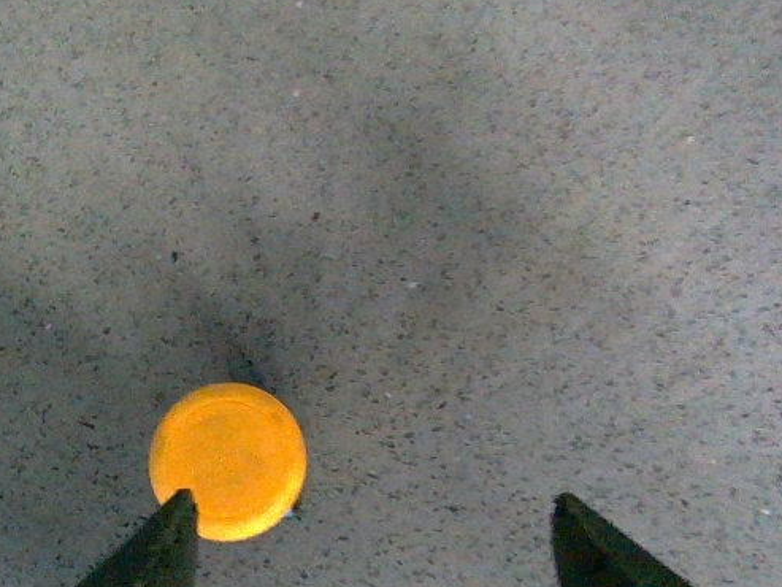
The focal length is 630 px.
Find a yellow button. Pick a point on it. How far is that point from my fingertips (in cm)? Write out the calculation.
Where the fingertips would meet: at (376, 511), depth ~ 10.0 cm
Yellow button: at (229, 445), depth ~ 15.4 cm
Ahead = object depth - fingertip depth = 15.4 - 10.0 = 5.4 cm
Right of the fingertips ~ -3.2 cm
Down from the fingertips ~ -0.4 cm
Total distance = sqrt(ahead**2 + right**2 + down**2) = sqrt(5.4**2 + (-3.2)**2 + (-0.4)**2) = 6.3 cm
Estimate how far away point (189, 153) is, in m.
0.255
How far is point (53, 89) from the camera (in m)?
0.260
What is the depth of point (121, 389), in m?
0.233
